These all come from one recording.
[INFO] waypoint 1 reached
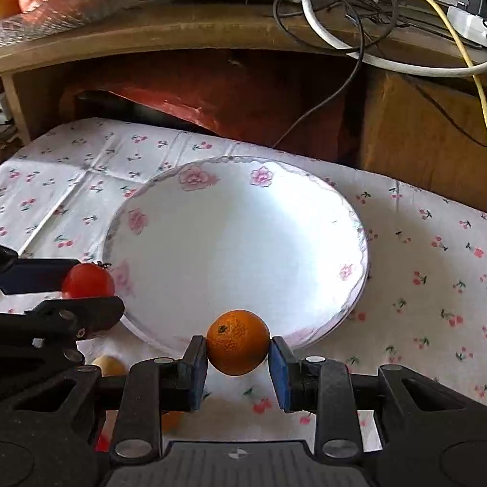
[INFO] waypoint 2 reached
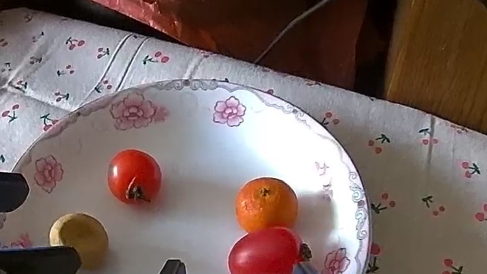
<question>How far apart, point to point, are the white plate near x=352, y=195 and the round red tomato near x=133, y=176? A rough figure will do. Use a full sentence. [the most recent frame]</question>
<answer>The real-world distance between the white plate near x=352, y=195 and the round red tomato near x=133, y=176 is approximately 11 centimeters.</answer>
